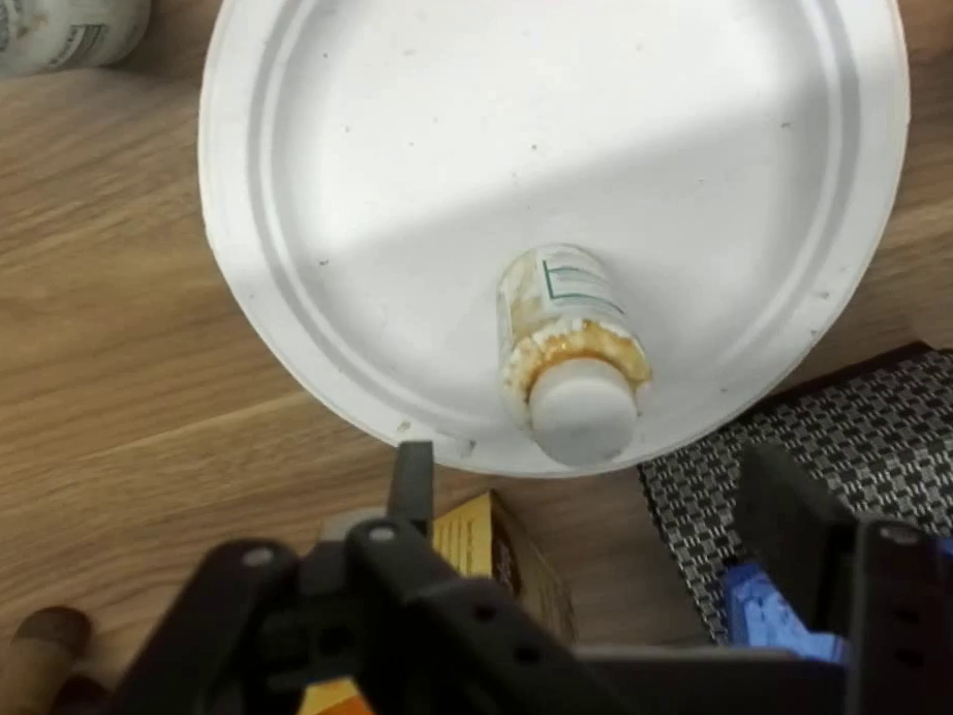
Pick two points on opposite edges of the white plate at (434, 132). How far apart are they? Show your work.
Physical size ≈ 21.7 cm
Edge pixels: (209, 237), (880, 237)
Size in pixels = 880 − 209 = 671 px
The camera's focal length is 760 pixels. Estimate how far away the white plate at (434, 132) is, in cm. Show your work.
Distance = focal length × physical size / size in pixels = 760 × 21.7 / 671 = 24.6 cm
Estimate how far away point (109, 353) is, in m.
0.30
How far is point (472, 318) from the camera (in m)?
0.28
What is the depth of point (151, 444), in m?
0.32
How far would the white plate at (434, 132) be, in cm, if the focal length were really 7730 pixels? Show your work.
Distance = focal length × physical size / size in pixels = 7730 × 21.7 / 671 = 250.0 cm
